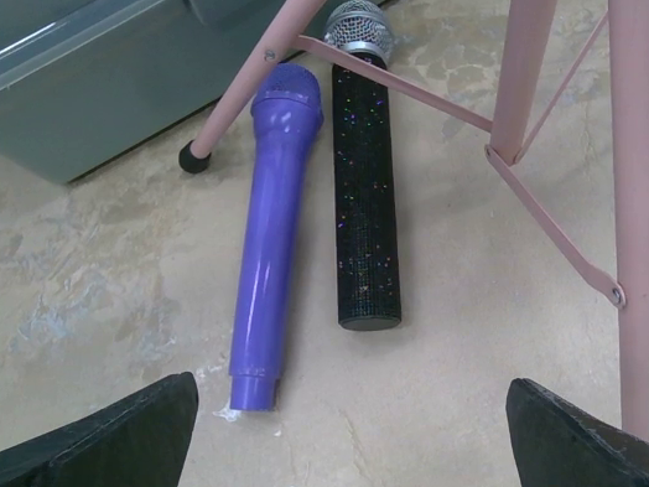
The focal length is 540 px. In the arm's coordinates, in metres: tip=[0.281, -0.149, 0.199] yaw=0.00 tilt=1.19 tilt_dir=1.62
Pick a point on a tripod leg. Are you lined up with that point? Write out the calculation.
Tripod leg: at (634, 338)
Going straight down, the gripper lands at: (403, 444)
Error right in the picture ≈ 0.104 m
Error up in the picture ≈ 0.031 m
Picture right, in the arm's axes = (cos(yaw), sin(yaw)) = (cos(0.00), sin(0.00)) = (1.000, 0.000)
Picture up, in the arm's axes = (-sin(yaw), cos(yaw)) = (0.000, 1.000)
Move = error right * picture right + error up * picture up = 0.104 * (1.000, 0.000) + 0.031 * (0.000, 1.000) = (0.104, 0.031) m
Target = tip + move = (0.281, -0.149) + (0.104, 0.031) = (0.385, -0.118) m
Length of the move = sqrt(0.104^2 + 0.031^2) = 0.109 m
Lined up (within 0.02 m)? 0.109 >= 0.02, so no
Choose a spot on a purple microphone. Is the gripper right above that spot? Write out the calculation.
Purple microphone: at (287, 107)
Going straight down, the gripper lands at: (403, 444)
Error right in the picture ≈ -0.069 m
Error up in the picture ≈ 0.211 m
Picture right, in the arm's axes = (cos(yaw), sin(yaw)) = (cos(0.00), sin(0.00)) = (1.000, 0.000)
Picture up, in the arm's axes = (-sin(yaw), cos(yaw)) = (0.000, 1.000)
Move = error right * picture right + error up * picture up = -0.069 * (1.000, 0.000) + 0.211 * (0.000, 1.000) = (-0.069, 0.211) m
Target = tip + move = (0.281, -0.149) + (-0.069, 0.211) = (0.212, 0.062) m
Length of the move = sqrt((-0.069)^2 + 0.211^2) = 0.222 m
Lined up (within 0.02 m)? 0.222 >= 0.02, so no
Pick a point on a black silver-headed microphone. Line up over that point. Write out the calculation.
Black silver-headed microphone: at (357, 24)
Going straight down, the gripper lands at: (403, 444)
Error right in the picture ≈ -0.023 m
Error up in the picture ≈ 0.271 m
Picture right, in the arm's axes = (cos(yaw), sin(yaw)) = (cos(0.00), sin(0.00)) = (1.000, 0.000)
Picture up, in the arm's axes = (-sin(yaw), cos(yaw)) = (0.000, 1.000)
Move = error right * picture right + error up * picture up = -0.023 * (1.000, 0.000) + 0.271 * (0.000, 1.000) = (-0.023, 0.271) m
Target = tip + move = (0.281, -0.149) + (-0.023, 0.271) = (0.258, 0.122) m
Length of the move = sqrt((-0.023)^2 + 0.271^2) = 0.272 m
Lined up before the move (within 0.02 m)? 0.272 >= 0.02, so no
